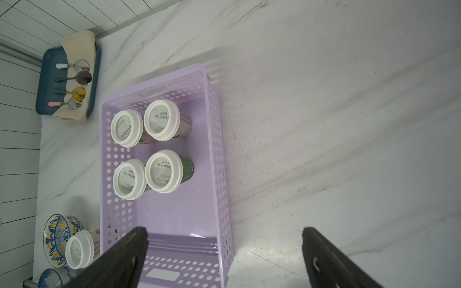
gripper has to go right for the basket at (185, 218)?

nope

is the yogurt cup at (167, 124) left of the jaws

yep

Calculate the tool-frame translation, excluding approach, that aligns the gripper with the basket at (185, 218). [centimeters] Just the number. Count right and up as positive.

[-8.5, -19.6]

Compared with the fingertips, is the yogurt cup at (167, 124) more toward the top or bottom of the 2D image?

top

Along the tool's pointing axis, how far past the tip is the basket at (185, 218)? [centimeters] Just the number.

17.6

